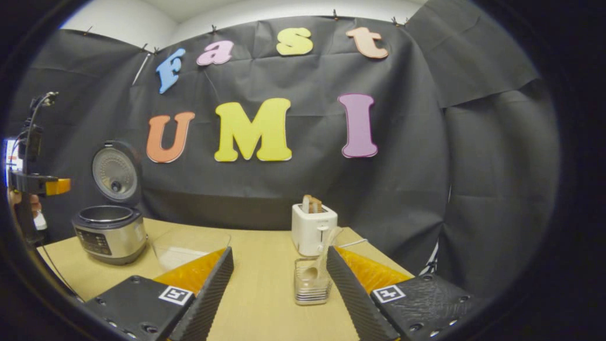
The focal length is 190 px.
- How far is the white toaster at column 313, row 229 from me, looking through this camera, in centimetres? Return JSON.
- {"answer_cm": 55.0}
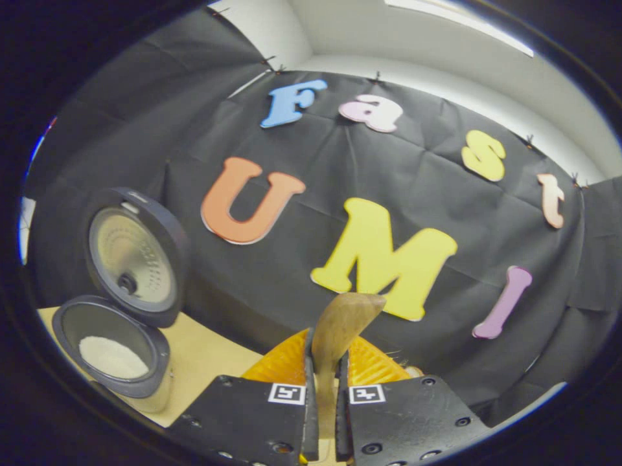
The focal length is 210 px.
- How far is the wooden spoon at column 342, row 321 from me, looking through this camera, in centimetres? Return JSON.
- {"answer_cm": 9.2}
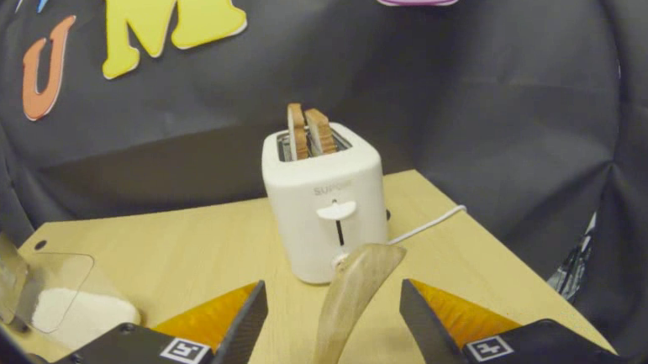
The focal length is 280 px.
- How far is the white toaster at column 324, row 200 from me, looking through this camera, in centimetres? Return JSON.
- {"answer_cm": 25.4}
